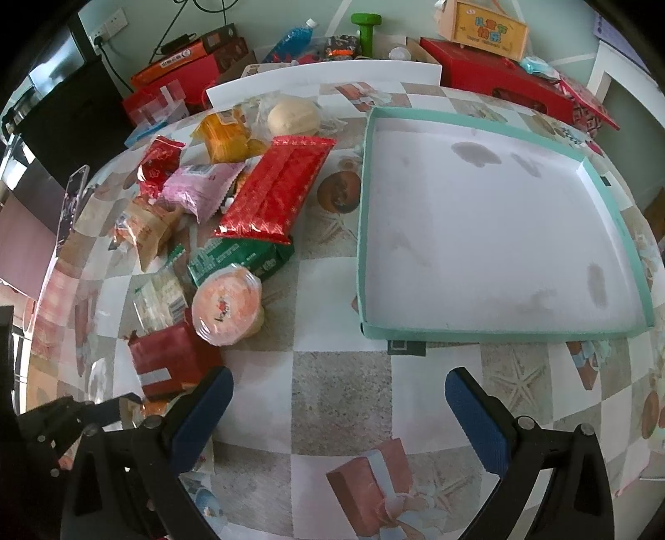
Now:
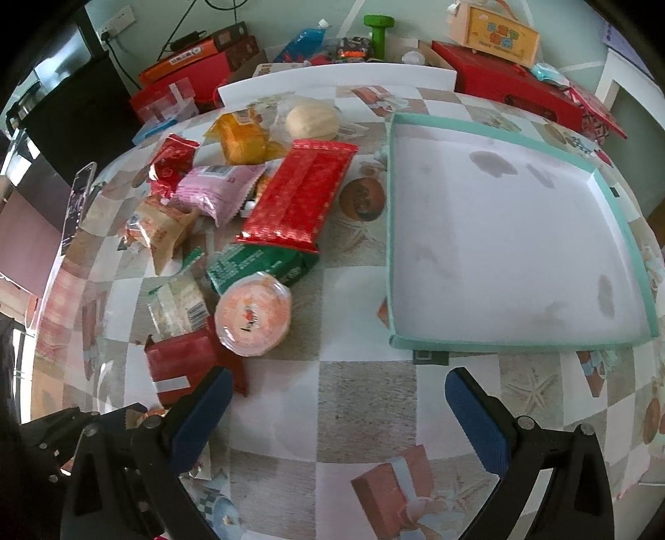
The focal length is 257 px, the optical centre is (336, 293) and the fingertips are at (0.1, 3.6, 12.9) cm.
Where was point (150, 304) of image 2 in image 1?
[135, 300]
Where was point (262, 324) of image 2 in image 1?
[233, 313]
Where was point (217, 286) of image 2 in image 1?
[196, 279]
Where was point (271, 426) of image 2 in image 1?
[247, 416]
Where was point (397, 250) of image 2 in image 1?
[371, 239]
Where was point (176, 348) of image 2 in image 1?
[155, 341]
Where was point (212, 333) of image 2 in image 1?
[189, 325]
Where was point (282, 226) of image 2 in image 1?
[255, 219]
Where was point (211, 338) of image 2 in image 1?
[188, 329]
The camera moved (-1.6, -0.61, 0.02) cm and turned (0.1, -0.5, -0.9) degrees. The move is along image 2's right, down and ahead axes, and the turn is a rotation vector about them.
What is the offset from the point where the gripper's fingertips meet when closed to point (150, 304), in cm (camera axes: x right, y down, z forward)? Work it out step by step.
In image 1: (135, 300)
Lens distortion: too large to triangulate
Estimated depth: about 16.6 cm
Right of the camera: about -15.0 cm
Down from the camera: about 0.9 cm
From the fingertips = (right, down, depth) - fingertips = (-15.0, 0.9, 16.6) - (0.1, 3.6, 12.9) = (-15.1, -2.7, 3.7) cm
Would the fingertips close on that exact spot? no
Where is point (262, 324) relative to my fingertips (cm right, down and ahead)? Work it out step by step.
In image 1: (233, 313)
Lens distortion: too large to triangulate
Estimated depth: about 13.6 cm
Right of the camera: about -4.1 cm
Down from the camera: about 1.7 cm
From the fingertips = (right, down, depth) - fingertips = (-4.1, 1.7, 13.6) - (0.1, 3.6, 12.9) = (-4.2, -1.9, 0.7) cm
Would the fingertips close on that exact spot? maybe
